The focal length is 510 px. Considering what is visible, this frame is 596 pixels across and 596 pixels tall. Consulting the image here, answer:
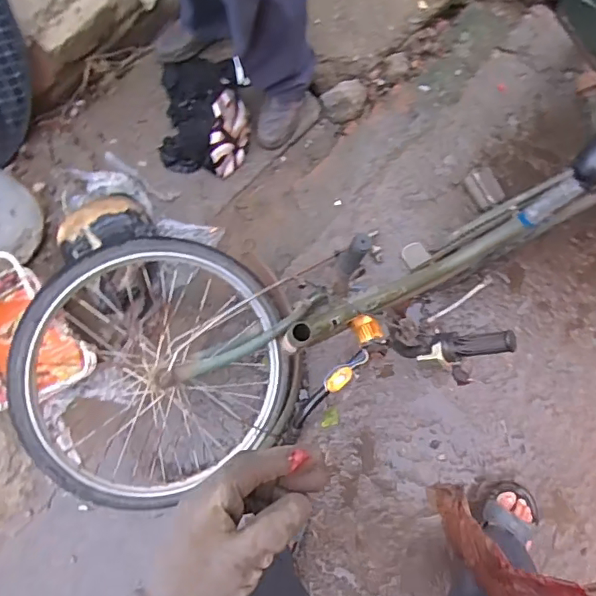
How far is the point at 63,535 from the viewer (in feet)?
3.992

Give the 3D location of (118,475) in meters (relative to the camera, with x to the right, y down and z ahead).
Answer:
(-0.382, 0.380, 1.096)

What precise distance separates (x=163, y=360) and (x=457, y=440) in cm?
70.3

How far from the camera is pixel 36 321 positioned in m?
0.983

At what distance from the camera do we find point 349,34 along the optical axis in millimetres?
1380

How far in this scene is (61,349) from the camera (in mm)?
1186

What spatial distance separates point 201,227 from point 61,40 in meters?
0.552

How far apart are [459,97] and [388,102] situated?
0.184 metres

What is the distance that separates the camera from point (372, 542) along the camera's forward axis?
3.895 feet

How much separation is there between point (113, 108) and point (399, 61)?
0.775 m

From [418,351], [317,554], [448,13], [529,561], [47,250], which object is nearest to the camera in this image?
[418,351]

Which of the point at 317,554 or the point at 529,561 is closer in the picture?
the point at 529,561

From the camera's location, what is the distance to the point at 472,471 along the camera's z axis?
1203 millimetres

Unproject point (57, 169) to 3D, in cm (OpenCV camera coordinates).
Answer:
(-62.3, -33.3, 133.3)

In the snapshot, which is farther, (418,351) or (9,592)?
(9,592)

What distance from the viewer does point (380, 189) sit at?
131.9cm

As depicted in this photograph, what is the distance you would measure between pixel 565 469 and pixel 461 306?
44.6 centimetres

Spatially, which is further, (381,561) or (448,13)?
(448,13)

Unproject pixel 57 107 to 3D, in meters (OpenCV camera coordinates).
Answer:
(-0.624, -0.494, 1.331)

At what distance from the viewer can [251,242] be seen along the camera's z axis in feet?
4.321

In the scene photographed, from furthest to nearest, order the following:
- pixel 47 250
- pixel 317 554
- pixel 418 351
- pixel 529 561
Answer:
pixel 47 250 > pixel 317 554 > pixel 529 561 > pixel 418 351

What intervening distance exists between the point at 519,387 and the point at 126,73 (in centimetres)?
129.7

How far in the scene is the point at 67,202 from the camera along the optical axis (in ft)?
4.289
